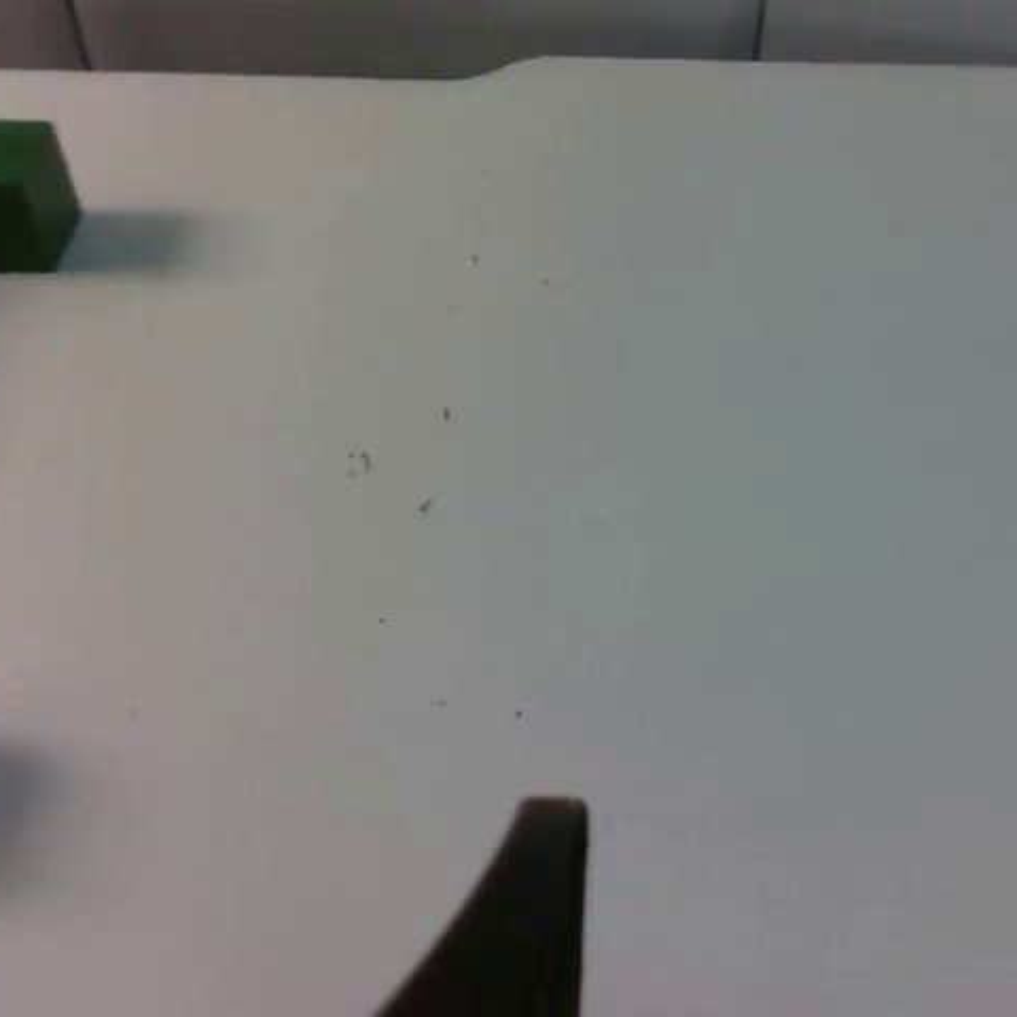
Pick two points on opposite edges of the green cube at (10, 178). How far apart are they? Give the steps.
Real span: about 7.0 cm
Edges: (10, 119), (10, 272)
Span in pixels = 272 - 119 = 153 px
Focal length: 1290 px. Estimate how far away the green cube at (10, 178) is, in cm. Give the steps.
Depth = focal length * real span / span in pixels = 1290 * 7.0 / 153 = 59.0 cm
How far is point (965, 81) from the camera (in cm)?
74.0
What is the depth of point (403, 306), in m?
0.599
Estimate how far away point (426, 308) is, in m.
0.598
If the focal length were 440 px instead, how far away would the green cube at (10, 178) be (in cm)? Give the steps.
Depth = focal length * real span / span in pixels = 440 * 7.0 / 153 = 20.1 cm
